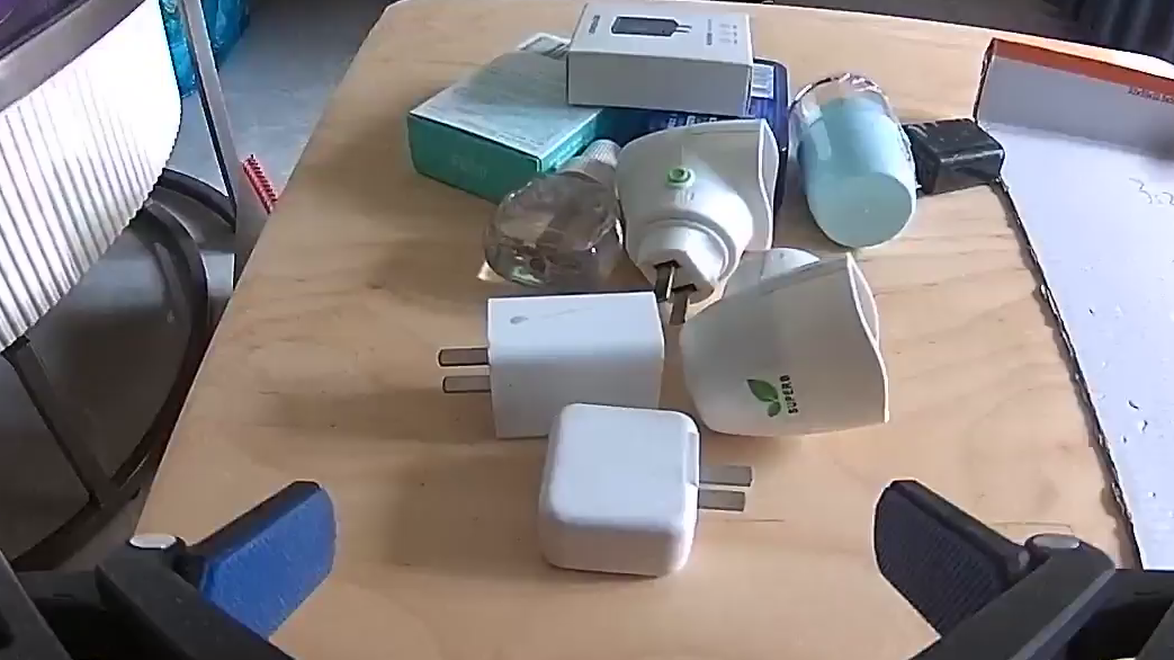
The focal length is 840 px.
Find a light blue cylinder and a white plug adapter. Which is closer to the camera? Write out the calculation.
Light blue cylinder: pixel (858, 176), depth ≈ 29.5 cm
White plug adapter: pixel (620, 501), depth ≈ 20.0 cm
Compare the depths: 20.0 < 29.5
Closer: white plug adapter
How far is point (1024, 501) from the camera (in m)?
0.232
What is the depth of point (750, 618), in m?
0.206
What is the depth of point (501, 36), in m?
0.453
